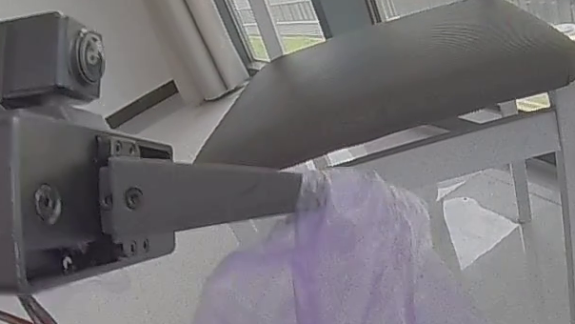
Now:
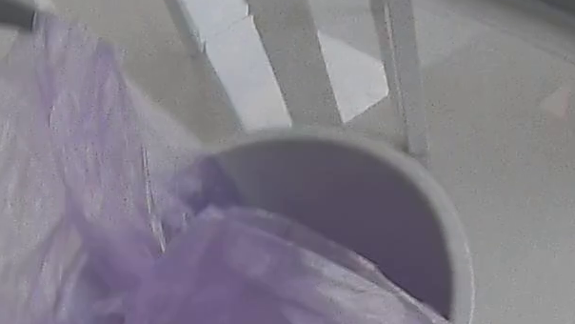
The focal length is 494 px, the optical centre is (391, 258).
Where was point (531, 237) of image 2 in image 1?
out of view
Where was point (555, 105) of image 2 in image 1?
out of view
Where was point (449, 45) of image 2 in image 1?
out of view
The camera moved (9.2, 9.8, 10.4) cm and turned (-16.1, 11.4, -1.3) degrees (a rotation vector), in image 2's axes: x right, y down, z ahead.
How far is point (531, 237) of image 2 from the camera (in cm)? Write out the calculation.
In image 1: out of view, so can't triangulate
Depth ≈ 49.2 cm
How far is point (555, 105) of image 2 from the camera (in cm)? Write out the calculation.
In image 1: out of view, so can't triangulate
Depth ≈ 59.7 cm
